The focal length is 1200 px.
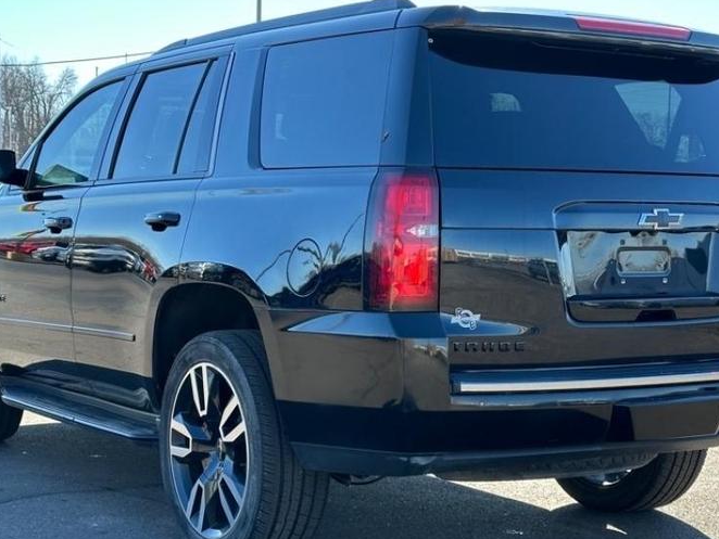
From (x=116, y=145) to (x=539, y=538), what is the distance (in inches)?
102

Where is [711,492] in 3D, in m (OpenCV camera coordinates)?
(1.71, 1.09, 5.77)

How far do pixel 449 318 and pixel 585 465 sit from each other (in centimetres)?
72

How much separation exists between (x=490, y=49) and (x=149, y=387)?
2048 millimetres

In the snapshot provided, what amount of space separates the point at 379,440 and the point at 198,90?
200 centimetres

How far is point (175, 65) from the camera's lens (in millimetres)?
5357

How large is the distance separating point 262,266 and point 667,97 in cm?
159

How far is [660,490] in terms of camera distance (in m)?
5.15

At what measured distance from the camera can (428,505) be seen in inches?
216

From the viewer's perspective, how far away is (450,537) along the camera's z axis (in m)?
4.98

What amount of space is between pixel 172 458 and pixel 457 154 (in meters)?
1.82

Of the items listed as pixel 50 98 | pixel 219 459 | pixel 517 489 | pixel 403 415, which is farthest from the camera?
pixel 50 98

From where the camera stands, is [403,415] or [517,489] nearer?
[403,415]

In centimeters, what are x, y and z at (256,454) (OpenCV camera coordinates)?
(-36, 65, 422)

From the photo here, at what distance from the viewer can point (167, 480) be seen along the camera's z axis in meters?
4.80

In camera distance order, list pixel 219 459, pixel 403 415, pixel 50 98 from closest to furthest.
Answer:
pixel 403 415 < pixel 219 459 < pixel 50 98

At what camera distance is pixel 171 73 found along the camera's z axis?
17.7 ft

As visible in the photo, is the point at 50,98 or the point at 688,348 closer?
the point at 688,348

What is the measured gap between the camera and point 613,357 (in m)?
3.89

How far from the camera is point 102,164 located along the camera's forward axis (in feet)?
18.5

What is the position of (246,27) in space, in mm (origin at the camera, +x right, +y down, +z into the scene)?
(-469, -1002, 5010)

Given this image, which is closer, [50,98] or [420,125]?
[420,125]

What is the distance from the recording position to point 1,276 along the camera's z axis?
6165 mm
